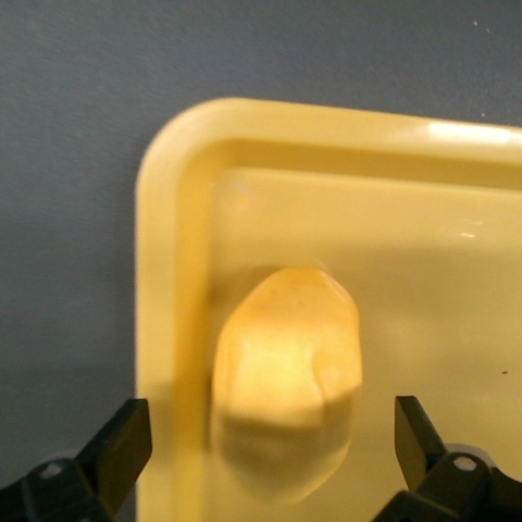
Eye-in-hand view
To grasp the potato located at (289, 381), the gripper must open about 6.1 cm.
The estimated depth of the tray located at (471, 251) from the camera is 20.0 cm.
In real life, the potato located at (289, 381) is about 9.6 cm long.
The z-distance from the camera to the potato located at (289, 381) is 15.8 cm.
